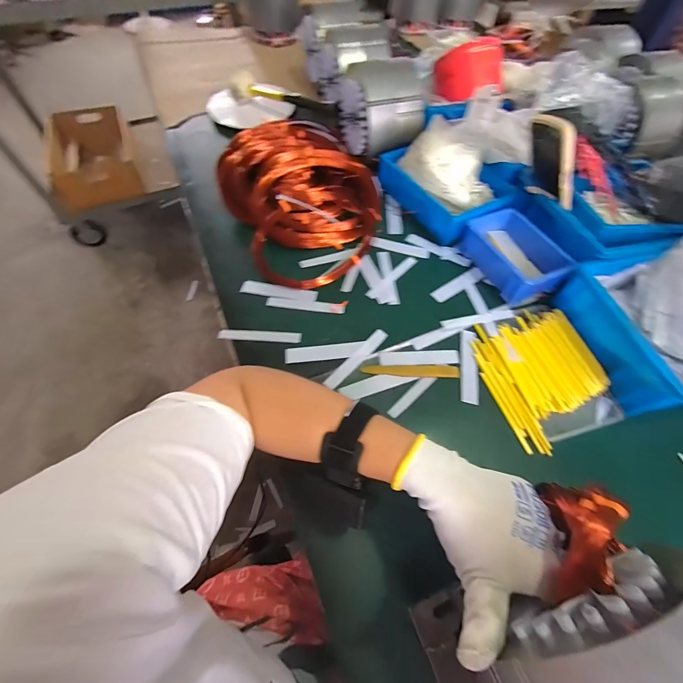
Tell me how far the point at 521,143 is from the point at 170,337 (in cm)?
149.2

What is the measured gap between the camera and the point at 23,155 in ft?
4.033

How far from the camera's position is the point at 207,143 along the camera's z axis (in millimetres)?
753

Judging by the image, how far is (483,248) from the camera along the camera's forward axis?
1.617 ft

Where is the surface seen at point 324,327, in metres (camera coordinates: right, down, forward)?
(-0.024, -0.019, 0.451)

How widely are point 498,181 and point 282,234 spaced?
379 mm

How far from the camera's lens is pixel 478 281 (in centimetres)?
50.9

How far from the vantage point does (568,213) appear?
0.473 meters

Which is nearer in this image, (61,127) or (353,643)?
(353,643)

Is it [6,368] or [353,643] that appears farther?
[6,368]

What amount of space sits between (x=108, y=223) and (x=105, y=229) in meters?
0.043

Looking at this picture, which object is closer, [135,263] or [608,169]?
[608,169]

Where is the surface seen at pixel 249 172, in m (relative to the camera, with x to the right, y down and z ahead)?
(-0.159, -0.290, 0.555)

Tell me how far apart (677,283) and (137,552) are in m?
0.630

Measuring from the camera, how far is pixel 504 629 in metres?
0.195

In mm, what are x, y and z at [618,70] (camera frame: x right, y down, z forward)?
(599, -587, 699)

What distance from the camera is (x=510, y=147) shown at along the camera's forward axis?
20.28 inches

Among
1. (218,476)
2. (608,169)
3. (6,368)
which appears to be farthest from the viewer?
(6,368)

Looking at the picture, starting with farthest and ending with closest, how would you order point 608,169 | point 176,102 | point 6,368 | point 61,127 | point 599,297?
point 61,127 > point 6,368 > point 176,102 > point 608,169 > point 599,297

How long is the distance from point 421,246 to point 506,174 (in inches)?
7.20

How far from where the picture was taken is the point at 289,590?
43.1cm

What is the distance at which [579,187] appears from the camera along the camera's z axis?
518mm

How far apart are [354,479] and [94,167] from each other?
6.141 feet
